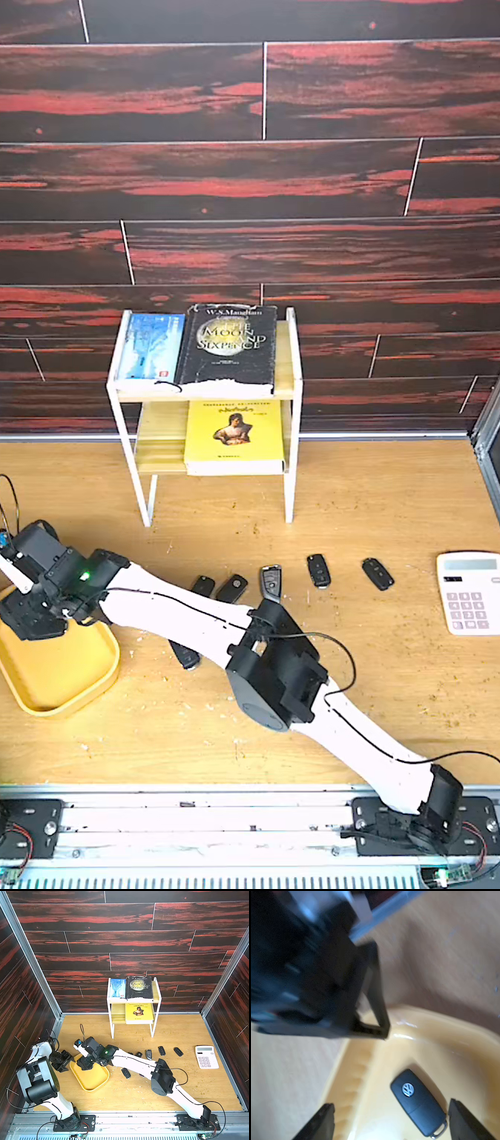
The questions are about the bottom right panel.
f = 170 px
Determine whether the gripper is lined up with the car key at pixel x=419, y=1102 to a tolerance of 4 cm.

no

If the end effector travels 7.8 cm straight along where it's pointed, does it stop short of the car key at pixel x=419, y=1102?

no

